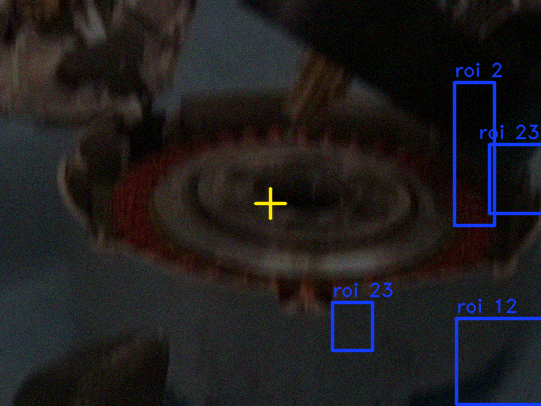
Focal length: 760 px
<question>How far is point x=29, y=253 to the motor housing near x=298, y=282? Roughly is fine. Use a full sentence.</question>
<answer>Between point x=29, y=253 and the motor housing near x=298, y=282, the distance is 8 cm.</answer>
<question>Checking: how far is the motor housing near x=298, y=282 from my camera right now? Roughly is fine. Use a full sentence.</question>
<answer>Looking through the camera, the motor housing near x=298, y=282 is about 13 cm away.</answer>
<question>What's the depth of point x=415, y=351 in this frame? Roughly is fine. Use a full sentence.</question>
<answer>Point x=415, y=351 appears at a camera distance of 13 cm.</answer>
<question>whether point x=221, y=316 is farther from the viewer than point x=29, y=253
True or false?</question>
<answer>False</answer>
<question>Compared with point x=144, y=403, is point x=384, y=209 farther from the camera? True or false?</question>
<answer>True</answer>
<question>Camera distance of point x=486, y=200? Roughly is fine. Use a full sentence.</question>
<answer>The distance from the camera to point x=486, y=200 is 16 cm.</answer>
